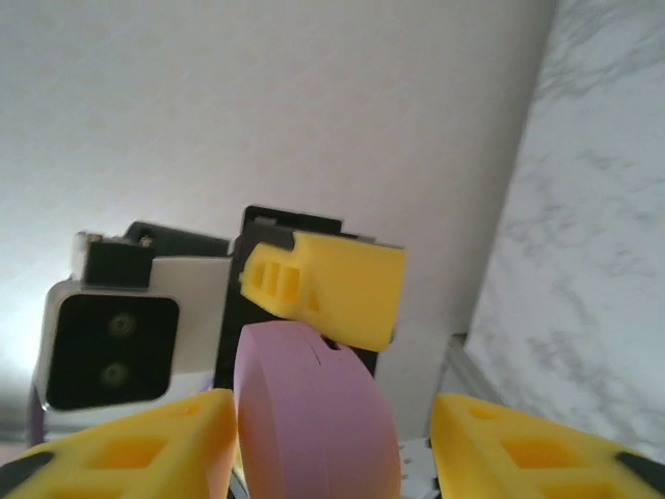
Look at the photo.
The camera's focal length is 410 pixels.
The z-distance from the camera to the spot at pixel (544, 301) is 56.2 centimeters.
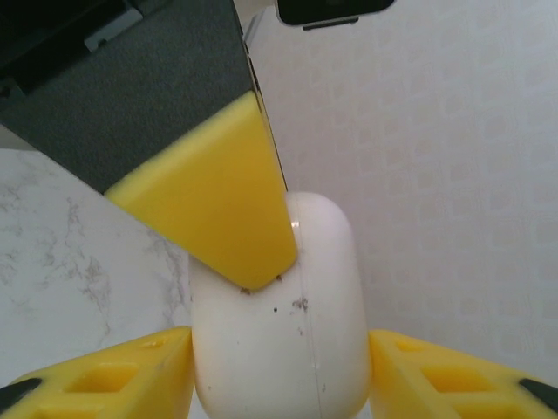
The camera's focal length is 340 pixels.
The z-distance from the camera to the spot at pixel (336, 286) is 8.2 centimeters.
